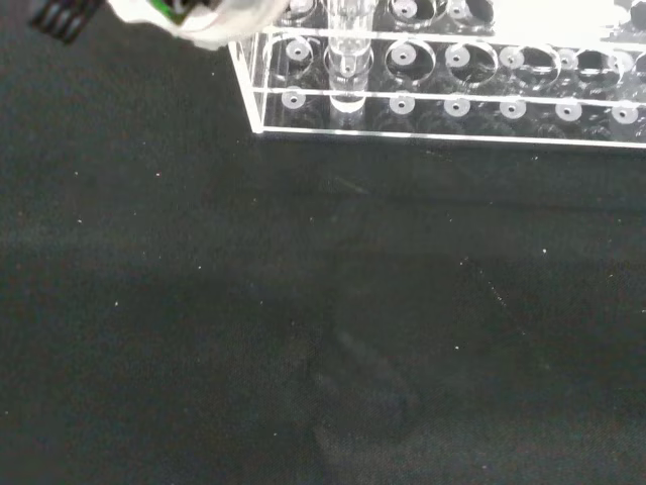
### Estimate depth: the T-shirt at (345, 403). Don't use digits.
no T-shirt in view

### Give the pixel coordinates of the rack.
(454, 101)

